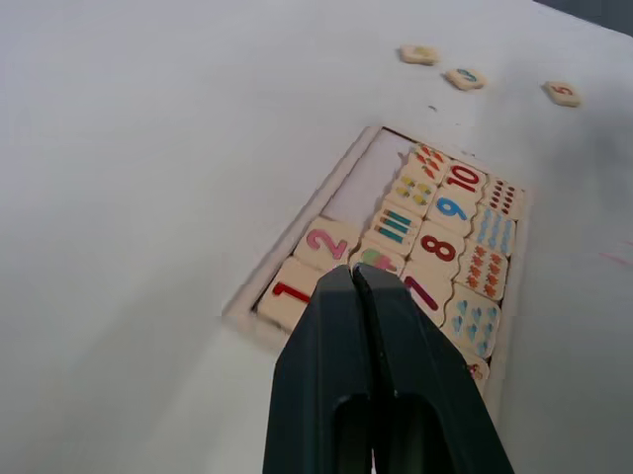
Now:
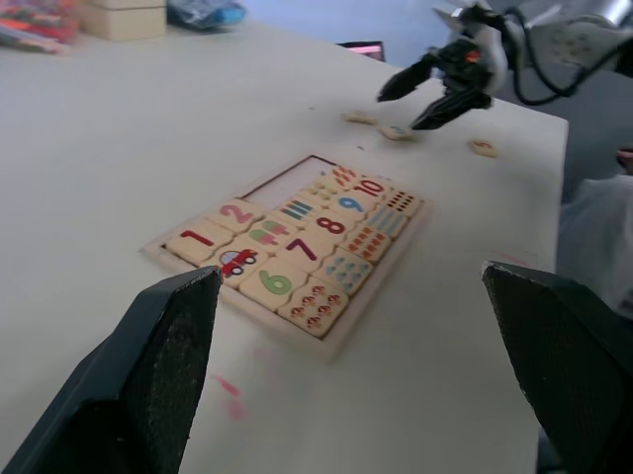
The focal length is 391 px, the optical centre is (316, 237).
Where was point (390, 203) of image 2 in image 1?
[492, 202]
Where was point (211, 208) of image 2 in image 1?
[290, 236]
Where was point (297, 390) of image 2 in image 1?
out of view
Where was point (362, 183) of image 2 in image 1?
[453, 171]
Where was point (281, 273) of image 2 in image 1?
hidden
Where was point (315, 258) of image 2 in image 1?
[435, 306]
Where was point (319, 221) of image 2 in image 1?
[425, 243]
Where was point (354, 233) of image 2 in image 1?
[467, 257]
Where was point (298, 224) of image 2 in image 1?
[402, 251]
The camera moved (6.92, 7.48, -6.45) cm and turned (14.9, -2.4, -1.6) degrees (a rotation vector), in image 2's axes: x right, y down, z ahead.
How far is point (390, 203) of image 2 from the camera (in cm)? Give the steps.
Match in image 1: (492, 202)
Lens distortion: small
Corrected for the turn = (492, 202) rotated by (-14.9, 2.4, 1.6) degrees = (514, 310)
Parallax in x = 514 - 390 = 124 px
Pixels from centre = 514 - 316 = 198 px
Depth = (focal length · move right - pixels from centre · move ahead) / parallax = (391 · 6.92 - 198 · (-6.45)) / 124 = (2705.72 - (-1277.1)) / 124 = 3982.82 / 124 = 32.1 cm
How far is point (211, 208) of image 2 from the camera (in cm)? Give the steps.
Match in image 1: (290, 236)
Lens distortion: small
Corrected for the turn = (290, 236) rotated by (-14.9, 2.4, 1.6) degrees = (304, 339)
Parallax in y = 339 - 208 = 131 px
Pixels from centre = 339 - 237 = 102 px
Depth = (focal length · move down - pixels from centre · move ahead) / parallax = (391 · 7.48 - 102 · (-6.45)) / 131 = (2924.68 - (-657.9)) / 131 = 3582.58 / 131 = 27.3 cm
